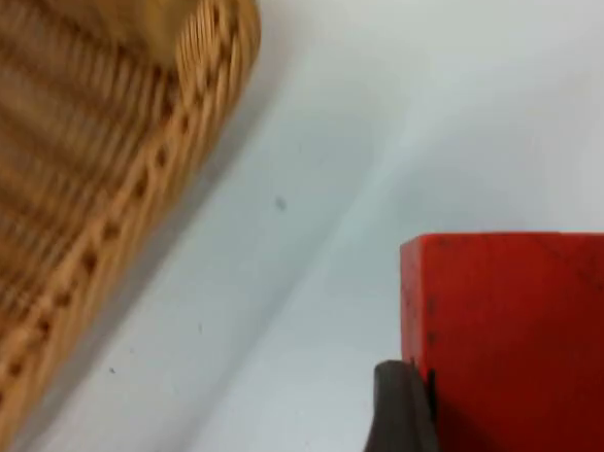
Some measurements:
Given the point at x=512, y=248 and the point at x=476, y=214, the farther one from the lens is the point at x=476, y=214.
